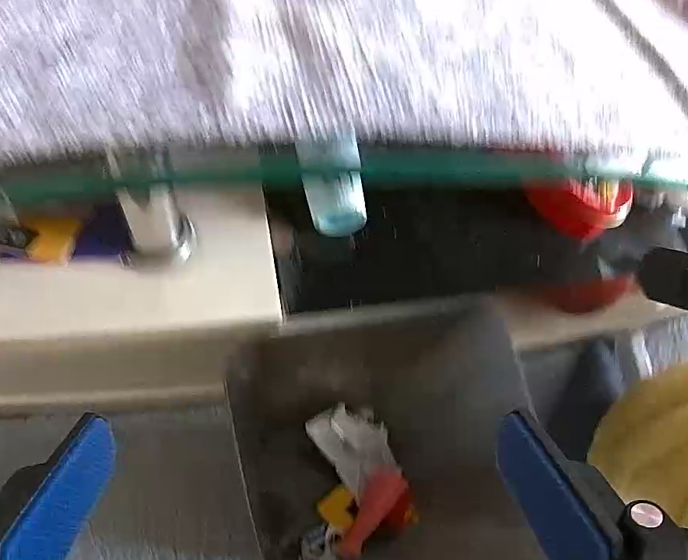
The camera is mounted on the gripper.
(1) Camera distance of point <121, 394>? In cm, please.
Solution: 41.0 centimetres.
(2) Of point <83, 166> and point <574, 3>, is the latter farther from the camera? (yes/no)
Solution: Yes.
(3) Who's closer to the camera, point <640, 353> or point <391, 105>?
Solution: Point <391, 105>.
